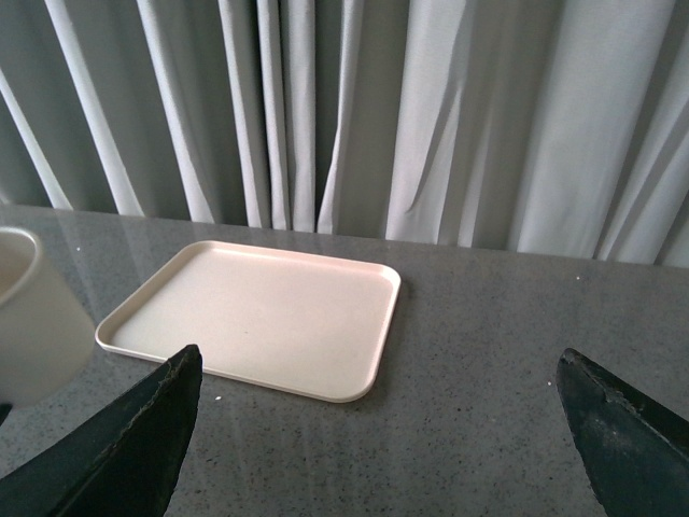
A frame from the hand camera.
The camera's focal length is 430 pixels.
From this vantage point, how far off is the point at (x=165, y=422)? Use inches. ~3.2 inches.
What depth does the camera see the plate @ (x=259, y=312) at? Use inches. ~19.6 inches.
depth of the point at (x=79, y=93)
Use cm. ~60.5 centimeters.
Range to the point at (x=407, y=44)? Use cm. ~49.0 centimeters.
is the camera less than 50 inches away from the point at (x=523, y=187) Yes.
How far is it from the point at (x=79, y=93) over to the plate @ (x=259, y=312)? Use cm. ~42.5 centimeters.
